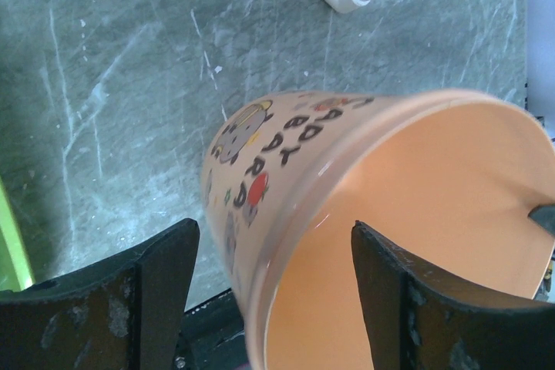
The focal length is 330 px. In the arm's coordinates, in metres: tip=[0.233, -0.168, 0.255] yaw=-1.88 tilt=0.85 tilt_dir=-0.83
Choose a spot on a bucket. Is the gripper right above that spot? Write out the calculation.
Bucket: pixel (469, 184)
Where the gripper would land: (172, 167)
Gap right in the image ≈ 0.197 m
Gap up in the image ≈ -0.001 m
Image right, in the arm's axes = (cos(yaw), sin(yaw)) = (cos(-1.88), sin(-1.88)) = (-0.304, -0.953)
Image up, in the arm's axes = (-sin(yaw), cos(yaw)) = (0.953, -0.304)
Move = gap right * image right + gap up * image up = 0.197 * (-0.304, -0.953) + (-0.001) * (0.953, -0.304) = (-0.061, -0.187) m
Goal = tip + move = (0.233, -0.168) + (-0.061, -0.187) = (0.172, -0.355) m
Distance to move = sqrt((-0.061)^2 + (-0.187)^2) = 0.197 m
Lined up (within 0.02 m)? 0.197 >= 0.02, so no
